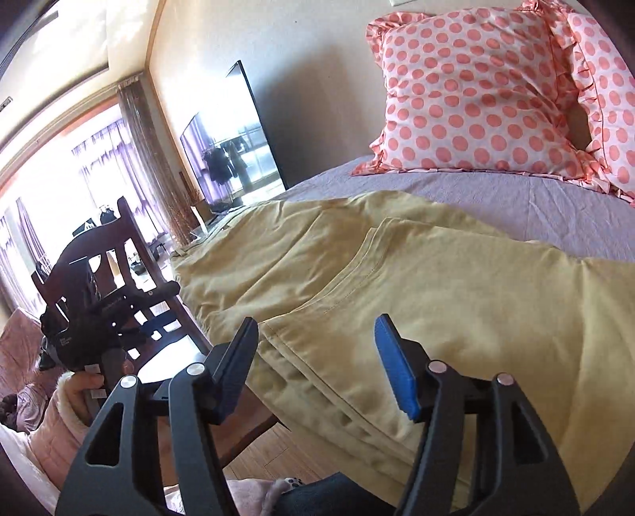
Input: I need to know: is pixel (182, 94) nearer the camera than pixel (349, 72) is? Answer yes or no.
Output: No
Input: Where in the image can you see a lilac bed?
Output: (495, 195)
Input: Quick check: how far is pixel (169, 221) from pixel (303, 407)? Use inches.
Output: Roughly 142.6 in
